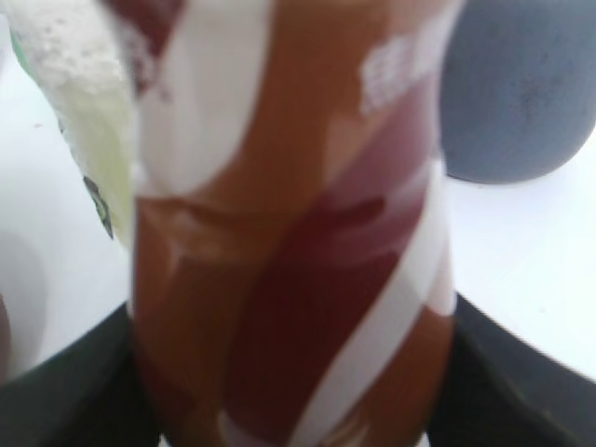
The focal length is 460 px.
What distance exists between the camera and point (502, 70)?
16.4 centimetres

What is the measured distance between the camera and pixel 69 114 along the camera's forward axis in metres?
0.132

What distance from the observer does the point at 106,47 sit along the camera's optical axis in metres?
0.116

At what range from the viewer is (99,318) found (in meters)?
0.159

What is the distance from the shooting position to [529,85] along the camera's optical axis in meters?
0.166

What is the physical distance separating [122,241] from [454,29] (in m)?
0.143

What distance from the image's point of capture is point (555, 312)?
0.158 metres

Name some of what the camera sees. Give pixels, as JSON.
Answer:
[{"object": "label", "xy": [298, 232]}]

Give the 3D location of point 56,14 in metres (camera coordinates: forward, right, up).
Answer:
(0.110, -0.058, 0.046)

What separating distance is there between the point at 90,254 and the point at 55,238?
0.020 m

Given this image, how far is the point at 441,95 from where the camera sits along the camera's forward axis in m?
0.181

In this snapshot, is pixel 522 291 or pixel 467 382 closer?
pixel 467 382

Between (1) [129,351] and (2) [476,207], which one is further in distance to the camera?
(2) [476,207]

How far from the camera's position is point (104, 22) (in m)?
0.113

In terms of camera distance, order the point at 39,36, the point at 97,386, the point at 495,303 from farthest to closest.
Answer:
1. the point at 495,303
2. the point at 39,36
3. the point at 97,386

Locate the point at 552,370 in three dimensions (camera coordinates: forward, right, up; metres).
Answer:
(0.072, 0.039, -0.026)

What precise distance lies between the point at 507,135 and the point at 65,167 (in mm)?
198

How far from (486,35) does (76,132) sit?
0.138m
